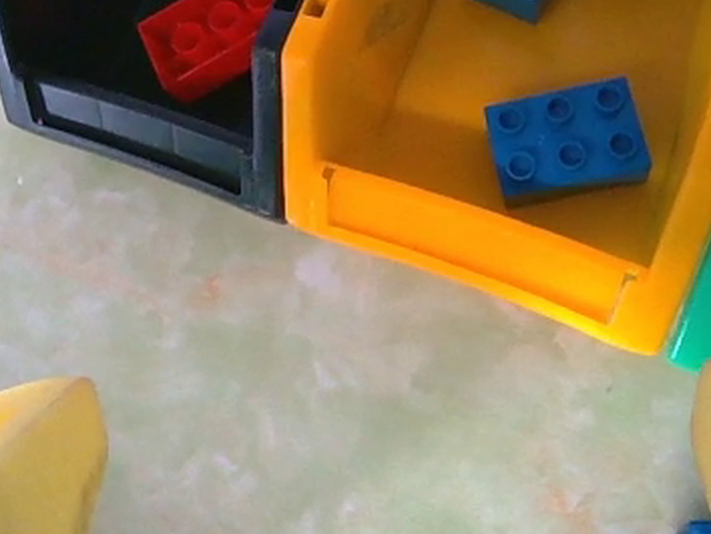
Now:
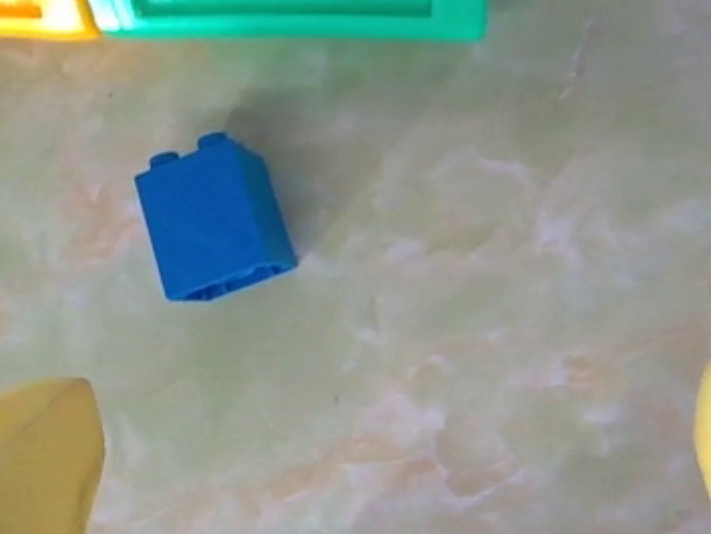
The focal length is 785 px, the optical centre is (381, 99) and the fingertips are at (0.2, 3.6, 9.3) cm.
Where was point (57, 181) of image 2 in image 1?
[530, 469]
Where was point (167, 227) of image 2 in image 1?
out of view
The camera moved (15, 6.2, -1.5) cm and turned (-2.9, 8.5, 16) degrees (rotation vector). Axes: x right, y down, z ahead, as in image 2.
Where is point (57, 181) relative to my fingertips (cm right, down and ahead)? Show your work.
Same point in image 1: (530, 469)
Lens distortion: small
Corrected for the turn = (530, 469) rotated by (2.9, -8.5, -16) degrees = (497, 377)
Shift in x = 497 - 57 = 440 px
Pixels from centre = 497 - 381 = 116 px
Depth = (focal length * move right - pixels from centre * move ahead) / shift = (785 * 15 - 116 * (-1.5)) / 440 = (11775 - (-174)) / 440 = 11949 / 440 = 27.2 cm
Right of the camera = (x - centre x) * depth / focal length = (57 - 381) * 27.2 / 785 = -11.2 cm
Down from the camera = (y - centre y) * depth / focal length = (181 - 99) * 27.2 / 785 = 2.8 cm
Offset = (right, down, depth) - fingertips = (-11.2, 2.8, 27.2) - (0.2, 3.6, 9.3) = (-11.4, -0.8, 17.9) cm
Between the fingers? no
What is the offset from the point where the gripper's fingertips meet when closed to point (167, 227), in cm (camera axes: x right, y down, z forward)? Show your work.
Same point in image 1: out of view, so can't triangulate
Estimated depth ~ 22.5 cm
Right of the camera = (x - centre x) * depth / focal length = (167 - 381) * 22.5 / 785 = -6.1 cm
Down from the camera = (y - centre y) * depth / focal length = (227 - 99) * 22.5 / 785 = 3.7 cm
Offset = (right, down, depth) - fingertips = (-6.1, 3.7, 22.5) - (0.2, 3.6, 9.3) = (-6.3, 0.1, 13.2) cm
Between the fingers? no
